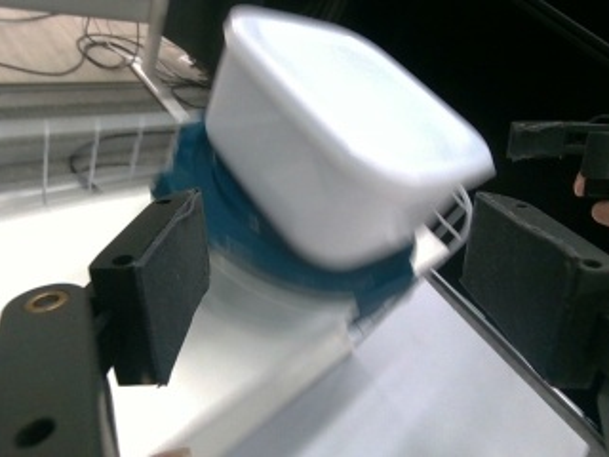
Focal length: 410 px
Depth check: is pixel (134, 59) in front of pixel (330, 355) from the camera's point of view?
No.
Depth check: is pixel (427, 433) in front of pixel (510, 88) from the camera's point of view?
Yes.
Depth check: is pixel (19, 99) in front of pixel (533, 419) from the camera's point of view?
No.
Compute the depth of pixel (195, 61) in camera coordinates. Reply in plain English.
The scene depth at pixel (195, 61) is 236.9 cm.
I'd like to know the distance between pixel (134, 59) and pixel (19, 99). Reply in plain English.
From pixel (134, 59) to pixel (19, 99) it is 69.5 cm.
